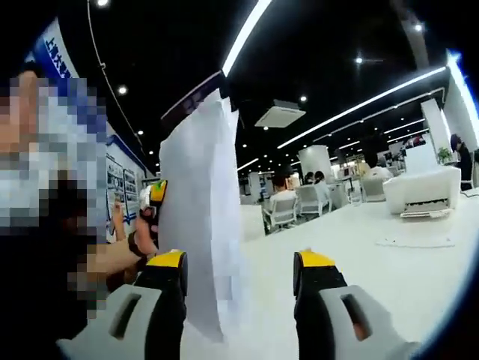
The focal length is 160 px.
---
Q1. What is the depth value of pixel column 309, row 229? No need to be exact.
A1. Pixel column 309, row 229 sits about 0.6 m away.

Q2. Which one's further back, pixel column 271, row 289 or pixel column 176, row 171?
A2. Pixel column 271, row 289, by depth.

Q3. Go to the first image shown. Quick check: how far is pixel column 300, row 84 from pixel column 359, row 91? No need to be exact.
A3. Best guess: 1.6 m.

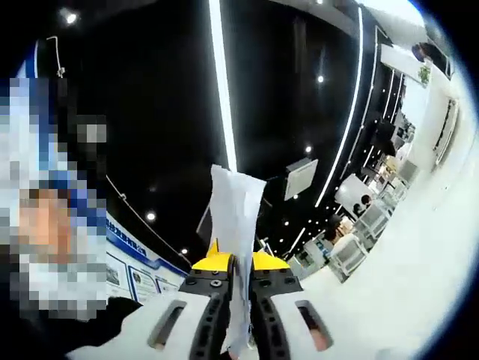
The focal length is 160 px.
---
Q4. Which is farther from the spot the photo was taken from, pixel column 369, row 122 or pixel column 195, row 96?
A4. Pixel column 369, row 122 is the more distant one.

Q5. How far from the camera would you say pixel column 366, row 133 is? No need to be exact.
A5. It's 4.3 m away.

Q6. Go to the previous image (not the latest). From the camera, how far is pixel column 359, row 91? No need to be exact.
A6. It's roughly 2.4 m from the lens.

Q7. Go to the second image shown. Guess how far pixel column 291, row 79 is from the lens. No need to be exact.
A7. Approximately 2.1 m.

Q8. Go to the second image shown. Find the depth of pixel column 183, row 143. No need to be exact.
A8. The depth is 2.1 m.

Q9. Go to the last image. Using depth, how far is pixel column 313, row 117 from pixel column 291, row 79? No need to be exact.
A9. approx 1.0 m

